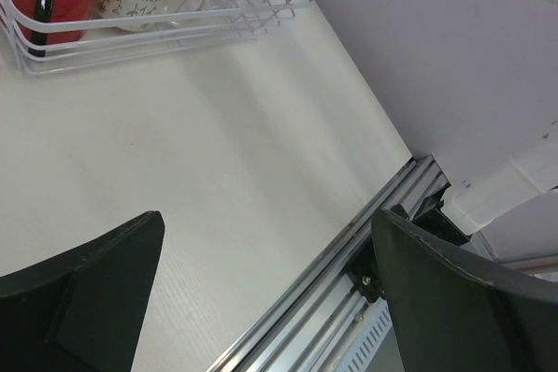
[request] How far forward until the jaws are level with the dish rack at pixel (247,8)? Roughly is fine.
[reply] Roughly 17 inches.
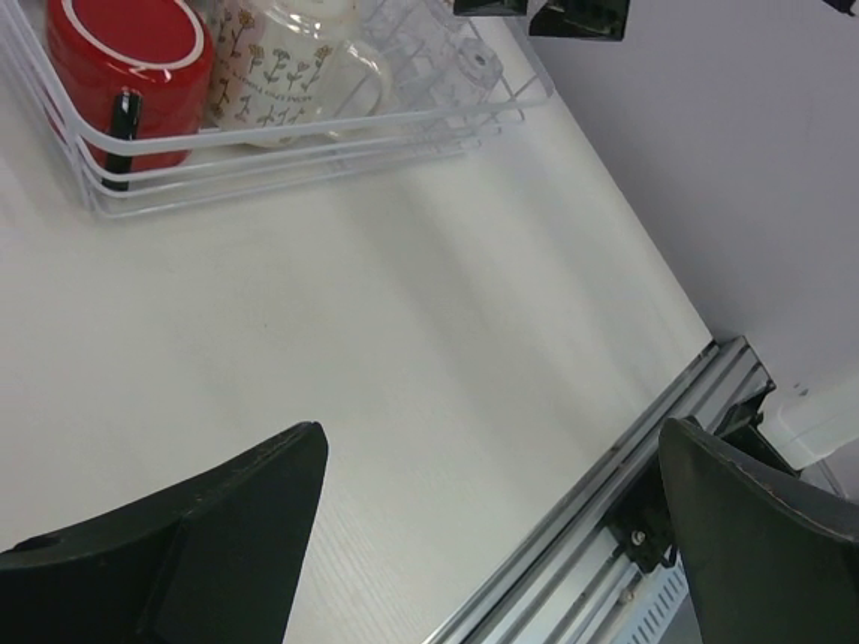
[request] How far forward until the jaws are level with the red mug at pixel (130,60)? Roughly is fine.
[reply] Roughly 10 inches.
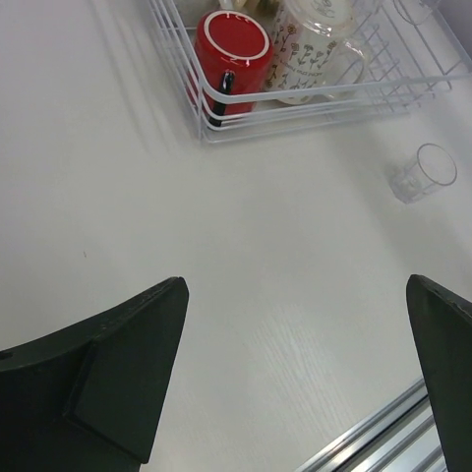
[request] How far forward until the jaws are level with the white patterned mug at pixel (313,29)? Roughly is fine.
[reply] Roughly 14 inches.
